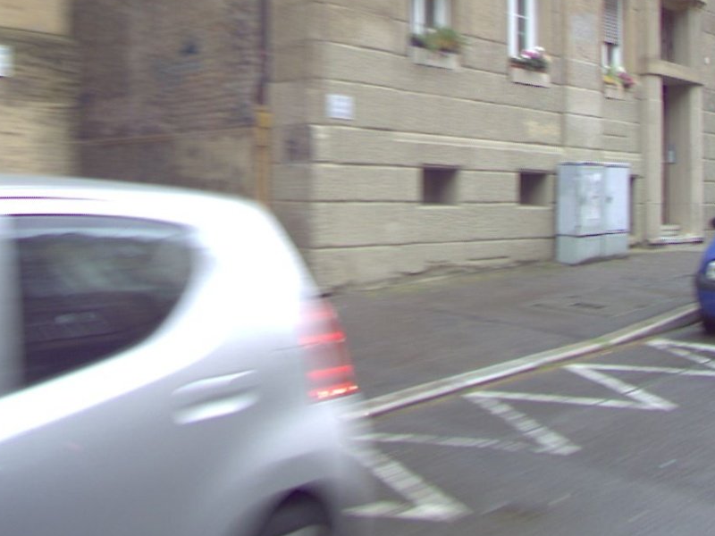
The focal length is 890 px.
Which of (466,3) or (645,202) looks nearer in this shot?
(466,3)

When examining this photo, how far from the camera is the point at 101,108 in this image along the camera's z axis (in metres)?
11.6

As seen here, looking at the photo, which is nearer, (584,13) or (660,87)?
(584,13)

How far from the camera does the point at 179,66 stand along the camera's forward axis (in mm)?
10417

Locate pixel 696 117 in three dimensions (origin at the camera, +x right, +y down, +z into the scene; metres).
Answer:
(5.74, -2.55, 16.27)

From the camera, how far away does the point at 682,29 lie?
16202mm

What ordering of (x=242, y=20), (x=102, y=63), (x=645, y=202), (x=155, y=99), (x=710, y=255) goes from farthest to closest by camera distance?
(x=645, y=202)
(x=102, y=63)
(x=155, y=99)
(x=242, y=20)
(x=710, y=255)

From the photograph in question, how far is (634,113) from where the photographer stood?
1469 cm

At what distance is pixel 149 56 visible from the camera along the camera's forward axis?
35.4 ft

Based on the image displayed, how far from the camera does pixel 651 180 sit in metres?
15.0

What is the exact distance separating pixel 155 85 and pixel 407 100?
10.2 ft

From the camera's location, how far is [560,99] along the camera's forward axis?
42.3ft

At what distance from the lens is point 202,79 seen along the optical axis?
10.2m

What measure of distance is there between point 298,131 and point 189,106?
6.04ft

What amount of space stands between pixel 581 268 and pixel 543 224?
76 centimetres

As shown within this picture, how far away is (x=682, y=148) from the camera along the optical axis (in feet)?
53.8

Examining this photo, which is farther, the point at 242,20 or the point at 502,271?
the point at 502,271

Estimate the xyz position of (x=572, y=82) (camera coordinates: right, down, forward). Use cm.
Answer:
(299, -254, 1302)

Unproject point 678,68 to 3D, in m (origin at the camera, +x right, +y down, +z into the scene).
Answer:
(5.17, -3.18, 15.34)

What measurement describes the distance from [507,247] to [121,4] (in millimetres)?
5866

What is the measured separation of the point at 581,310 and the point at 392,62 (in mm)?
3199

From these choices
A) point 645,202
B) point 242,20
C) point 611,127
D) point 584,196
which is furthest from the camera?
point 645,202

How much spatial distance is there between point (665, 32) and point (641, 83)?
1.12 m
